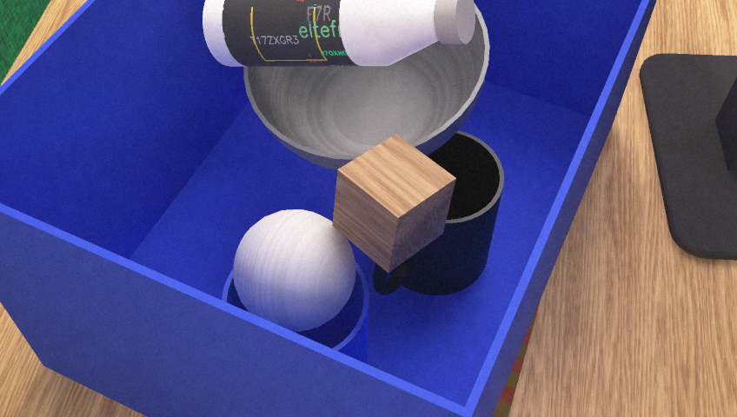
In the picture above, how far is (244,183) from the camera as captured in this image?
2.307ft

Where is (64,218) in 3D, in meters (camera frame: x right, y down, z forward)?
(-0.198, 0.007, 0.561)

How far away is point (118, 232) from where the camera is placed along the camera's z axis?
0.63 meters

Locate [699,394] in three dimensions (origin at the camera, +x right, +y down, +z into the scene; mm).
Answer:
(231, 130, 600)

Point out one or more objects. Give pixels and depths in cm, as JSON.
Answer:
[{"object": "ball", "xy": [294, 269], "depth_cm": 47.4}]

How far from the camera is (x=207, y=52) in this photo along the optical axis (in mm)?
656

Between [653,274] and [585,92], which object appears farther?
[585,92]

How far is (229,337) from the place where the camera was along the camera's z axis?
0.41 meters

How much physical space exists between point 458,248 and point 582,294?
0.12 m

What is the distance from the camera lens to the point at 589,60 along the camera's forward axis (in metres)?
0.70

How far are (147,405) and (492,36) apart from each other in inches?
16.02

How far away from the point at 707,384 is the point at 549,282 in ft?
0.43

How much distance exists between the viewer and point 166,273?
65.2cm

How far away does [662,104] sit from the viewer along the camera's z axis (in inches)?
29.47

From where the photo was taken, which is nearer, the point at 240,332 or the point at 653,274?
the point at 240,332

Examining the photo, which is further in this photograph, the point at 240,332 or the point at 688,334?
the point at 688,334

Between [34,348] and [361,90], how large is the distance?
28.9 cm

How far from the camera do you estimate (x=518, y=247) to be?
66.9cm
